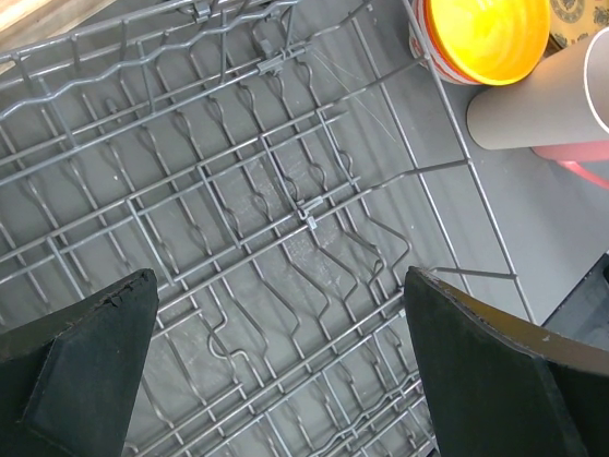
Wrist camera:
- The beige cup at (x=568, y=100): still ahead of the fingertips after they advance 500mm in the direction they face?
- nope
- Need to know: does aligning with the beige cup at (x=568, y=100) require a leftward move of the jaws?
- nope
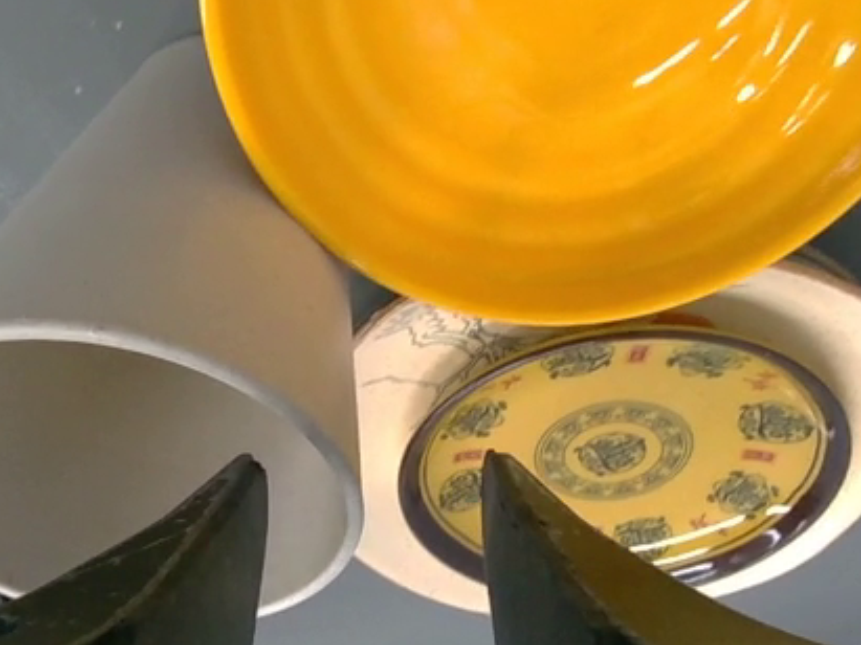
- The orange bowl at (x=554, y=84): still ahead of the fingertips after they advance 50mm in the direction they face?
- yep
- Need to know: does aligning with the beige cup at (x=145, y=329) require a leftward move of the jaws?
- yep
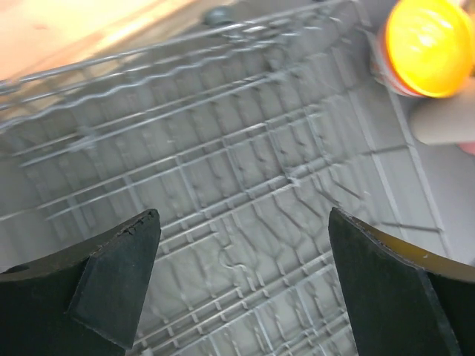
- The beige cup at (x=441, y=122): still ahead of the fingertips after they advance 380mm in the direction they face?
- nope
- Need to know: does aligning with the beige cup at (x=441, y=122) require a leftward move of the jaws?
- nope
